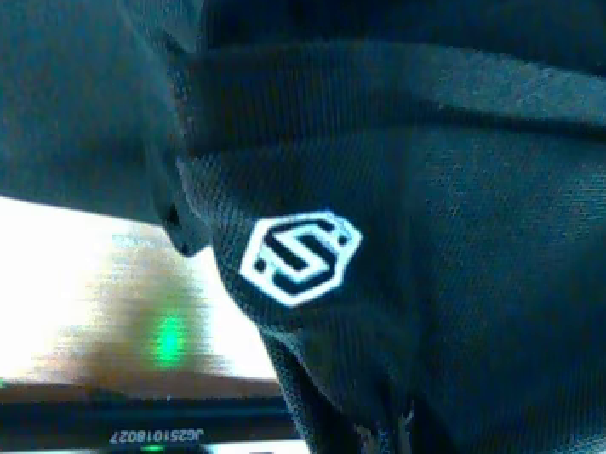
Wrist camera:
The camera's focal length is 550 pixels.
Question: What distance is point (87, 101) from the camera at?
Answer: ~18cm

Question: What depth would a depth sensor at the camera report for point (116, 351)?
Answer: ~29cm

Question: how far is point (28, 395) from point (60, 46) in real life
Answer: ~21cm

